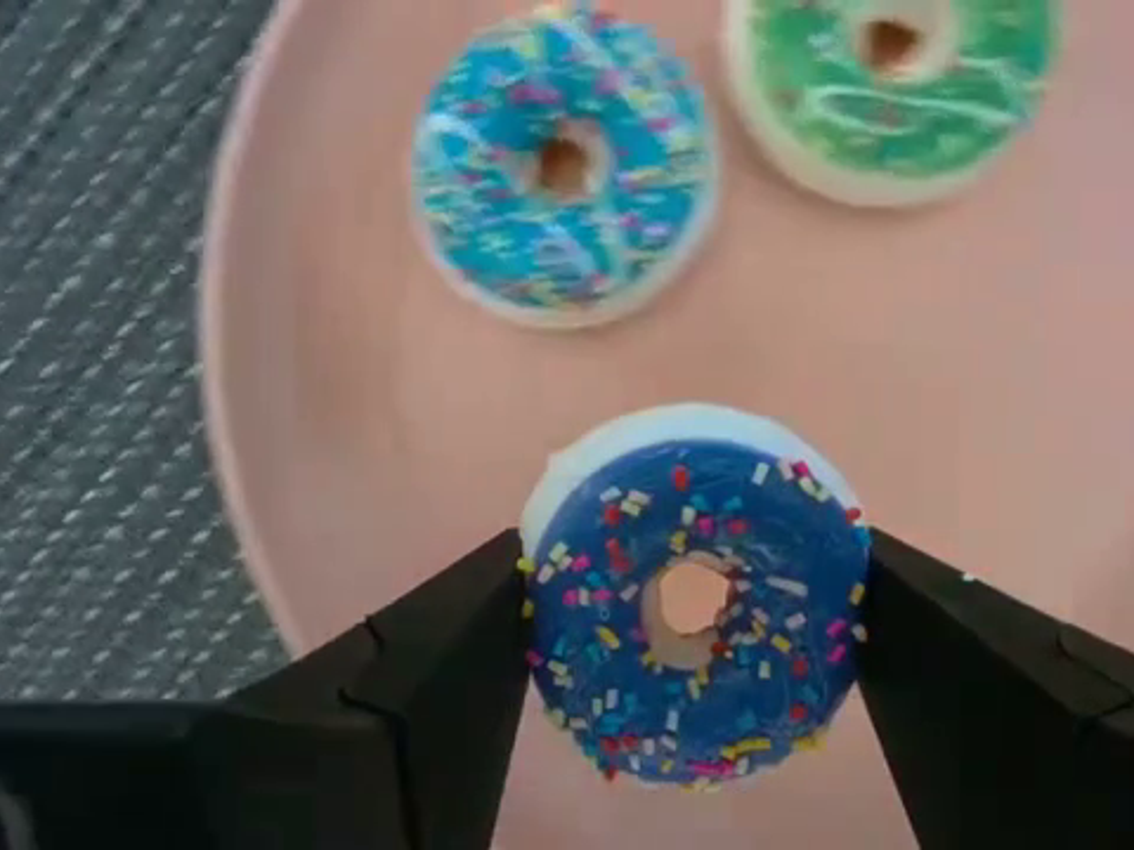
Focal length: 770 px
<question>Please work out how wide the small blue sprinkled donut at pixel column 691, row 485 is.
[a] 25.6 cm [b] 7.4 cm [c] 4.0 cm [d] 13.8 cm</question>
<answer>[c]</answer>
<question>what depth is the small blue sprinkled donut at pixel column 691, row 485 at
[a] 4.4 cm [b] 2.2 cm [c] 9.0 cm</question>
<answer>[c]</answer>
